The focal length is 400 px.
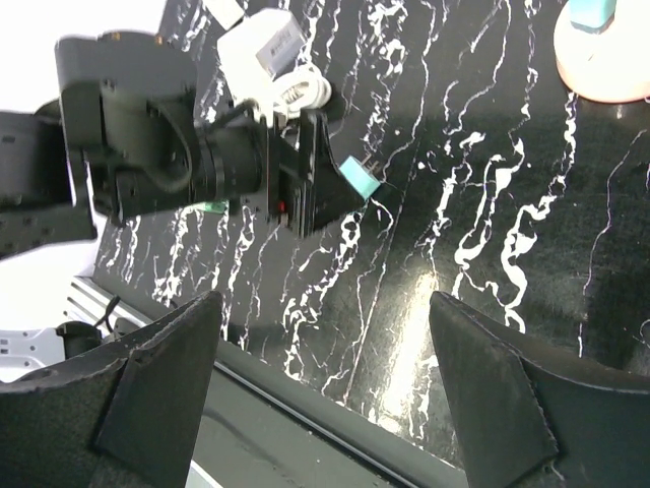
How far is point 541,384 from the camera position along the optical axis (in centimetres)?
7.1

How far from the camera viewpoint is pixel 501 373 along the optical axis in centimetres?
8.8

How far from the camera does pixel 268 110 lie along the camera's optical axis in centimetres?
28.6

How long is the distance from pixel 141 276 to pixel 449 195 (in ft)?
1.683

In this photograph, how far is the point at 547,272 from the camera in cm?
32.1

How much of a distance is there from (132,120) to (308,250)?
0.273m

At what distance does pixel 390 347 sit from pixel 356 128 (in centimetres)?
24.1

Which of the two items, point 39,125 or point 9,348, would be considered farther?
point 9,348

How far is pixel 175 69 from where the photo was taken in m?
0.215

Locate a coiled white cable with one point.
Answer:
[300, 92]

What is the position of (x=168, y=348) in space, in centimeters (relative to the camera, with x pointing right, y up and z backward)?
(-4.0, -2.5, -9.9)

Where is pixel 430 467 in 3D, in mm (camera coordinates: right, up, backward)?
(90, -195, -352)

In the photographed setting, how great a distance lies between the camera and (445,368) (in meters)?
0.128

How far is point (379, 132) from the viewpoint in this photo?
0.432m

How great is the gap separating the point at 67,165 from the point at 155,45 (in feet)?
0.313

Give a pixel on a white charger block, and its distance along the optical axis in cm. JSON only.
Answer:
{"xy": [269, 46], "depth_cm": 26.8}

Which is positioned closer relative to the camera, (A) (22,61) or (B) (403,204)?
(B) (403,204)

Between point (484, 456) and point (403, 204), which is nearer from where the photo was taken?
point (484, 456)

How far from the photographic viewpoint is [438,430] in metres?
0.351
